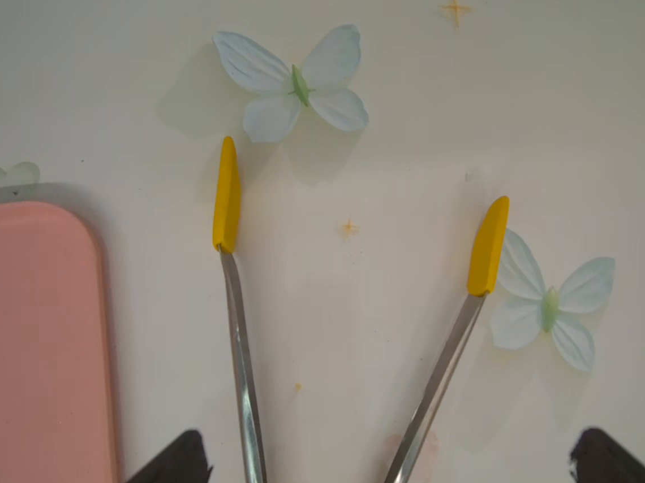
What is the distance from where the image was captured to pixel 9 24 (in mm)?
290

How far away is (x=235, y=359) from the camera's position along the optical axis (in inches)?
9.65

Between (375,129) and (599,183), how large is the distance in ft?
0.626

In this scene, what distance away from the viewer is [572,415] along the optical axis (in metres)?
0.249

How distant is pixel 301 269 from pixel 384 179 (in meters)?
0.084

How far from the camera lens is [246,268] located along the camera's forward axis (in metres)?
0.263

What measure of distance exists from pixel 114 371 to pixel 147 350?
2.0cm

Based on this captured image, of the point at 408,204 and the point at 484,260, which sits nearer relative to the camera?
the point at 484,260

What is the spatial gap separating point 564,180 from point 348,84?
187mm

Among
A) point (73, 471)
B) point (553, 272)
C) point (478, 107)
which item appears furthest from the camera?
point (478, 107)

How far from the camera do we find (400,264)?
0.264 metres

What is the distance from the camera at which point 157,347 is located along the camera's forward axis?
0.255 meters

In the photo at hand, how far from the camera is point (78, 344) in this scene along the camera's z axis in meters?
0.250

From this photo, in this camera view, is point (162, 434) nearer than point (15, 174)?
Yes

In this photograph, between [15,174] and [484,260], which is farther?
[15,174]

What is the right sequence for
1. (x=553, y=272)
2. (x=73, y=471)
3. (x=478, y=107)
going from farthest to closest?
(x=478, y=107), (x=553, y=272), (x=73, y=471)

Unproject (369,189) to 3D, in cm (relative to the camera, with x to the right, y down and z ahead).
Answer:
(3.6, -3.5, 27.2)

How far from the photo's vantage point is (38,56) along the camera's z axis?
0.938 feet

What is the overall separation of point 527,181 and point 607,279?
96 mm

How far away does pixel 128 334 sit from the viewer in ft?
0.840

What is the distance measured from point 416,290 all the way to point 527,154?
13.9 cm

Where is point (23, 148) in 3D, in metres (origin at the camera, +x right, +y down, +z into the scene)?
(-0.182, -0.055, 0.275)

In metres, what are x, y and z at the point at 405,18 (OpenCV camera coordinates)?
(0.069, -0.170, 0.296)
